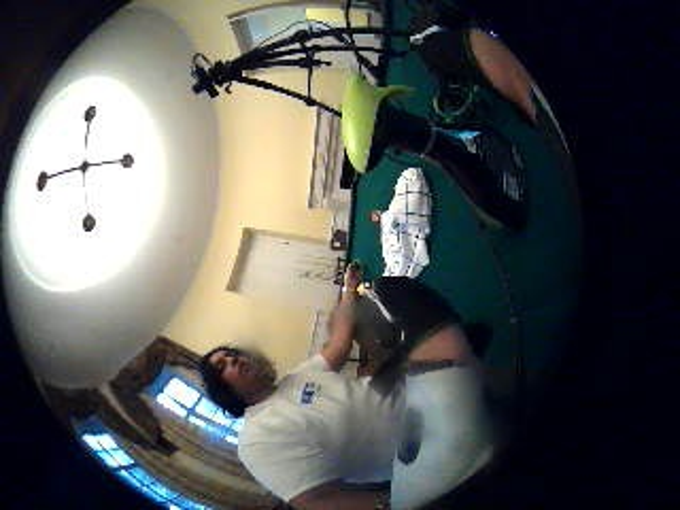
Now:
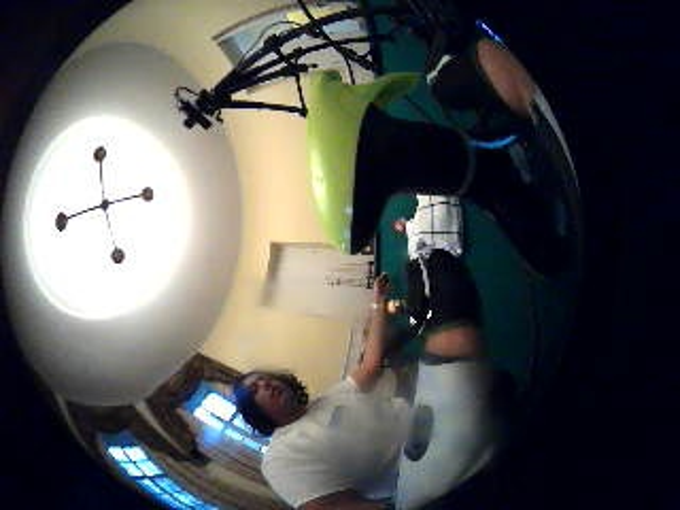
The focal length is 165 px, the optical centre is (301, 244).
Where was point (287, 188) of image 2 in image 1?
[267, 174]
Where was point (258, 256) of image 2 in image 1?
[228, 239]
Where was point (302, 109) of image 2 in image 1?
[308, 98]
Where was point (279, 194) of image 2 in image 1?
[258, 179]
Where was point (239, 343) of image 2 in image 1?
[203, 327]
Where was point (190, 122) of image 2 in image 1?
[198, 88]
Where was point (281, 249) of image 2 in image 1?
[252, 236]
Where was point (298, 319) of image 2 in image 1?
[264, 306]
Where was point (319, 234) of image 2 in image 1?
[293, 225]
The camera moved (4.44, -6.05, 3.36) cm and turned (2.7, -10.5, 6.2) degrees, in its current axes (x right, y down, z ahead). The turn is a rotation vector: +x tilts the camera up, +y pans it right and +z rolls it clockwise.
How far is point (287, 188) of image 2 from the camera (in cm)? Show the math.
Match in image 1: (267, 174)
Lens distortion: small
Without the rotation = (267, 174) rotated by (-2.7, 10.5, -6.2) degrees = (291, 187)
Disparity in x = 291 - 287 = 4 px, too small to triangulate
Depth ≈ 339.0 cm
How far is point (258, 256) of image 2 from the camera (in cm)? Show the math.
Match in image 1: (228, 239)
Lens distortion: small
Without the rotation = (228, 239) rotated by (-2.7, 10.5, -6.2) degrees = (262, 253)
Disparity in x = 262 - 258 = 4 px, too small to triangulate
Depth ≈ 397.8 cm
